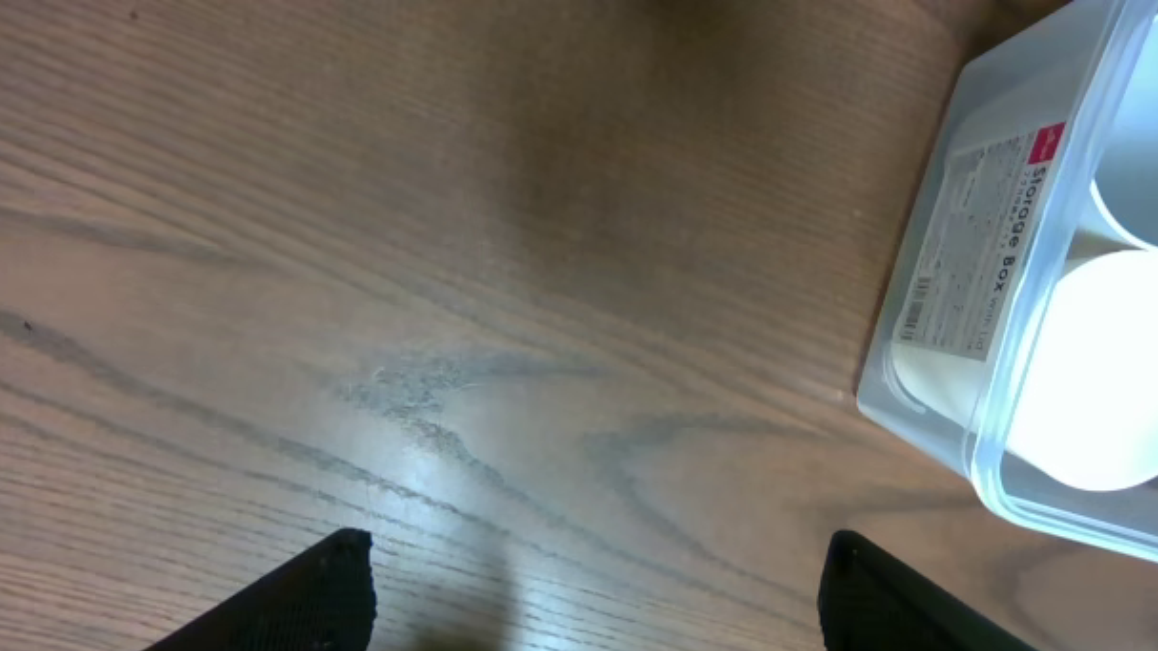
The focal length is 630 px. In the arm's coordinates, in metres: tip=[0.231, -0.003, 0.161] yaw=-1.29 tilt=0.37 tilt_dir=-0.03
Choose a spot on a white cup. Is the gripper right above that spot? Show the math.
White cup: at (1141, 203)
Going straight down, the gripper lands at: (545, 383)
Gap right in the picture ≈ 0.198 m
Gap up in the picture ≈ 0.073 m
Picture right, in the arm's axes = (cos(yaw), sin(yaw)) = (cos(-1.29), sin(-1.29)) = (0.277, -0.961)
Picture up, in the arm's axes = (-sin(yaw), cos(yaw)) = (0.961, 0.277)
Move = gap right × picture right + gap up × picture up = 0.198 × (0.277, -0.961) + 0.073 × (0.961, 0.277) = (0.125, -0.170) m
New position = tip + move = (0.231, -0.003) + (0.125, -0.170) = (0.356, -0.173) m
Length of the move = √(0.125² + (-0.170)²) = 0.211 m
Lined up (within 0.02 m)? 0.211 ≥ 0.02, so no
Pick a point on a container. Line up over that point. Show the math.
Container: at (989, 254)
Going straight down, the gripper lands at: (545, 383)
Gap right in the picture ≈ 0.141 m
Gap up in the picture ≈ 0.054 m
Picture right, in the arm's axes = (cos(yaw), sin(yaw)) = (cos(-1.29), sin(-1.29)) = (0.277, -0.961)
Picture up, in the arm's axes = (-sin(yaw), cos(yaw)) = (0.961, 0.277)
Move = gap right × picture right + gap up × picture up = 0.141 × (0.277, -0.961) + 0.054 × (0.961, 0.277) = (0.091, -0.121) m
New position = tip + move = (0.231, -0.003) + (0.091, -0.121) = (0.322, -0.124) m
Length of the move = √(0.091² + (-0.121)²) = 0.151 m
Lined up to begin with (within 0.02 m)? 0.151 ≥ 0.02, so no
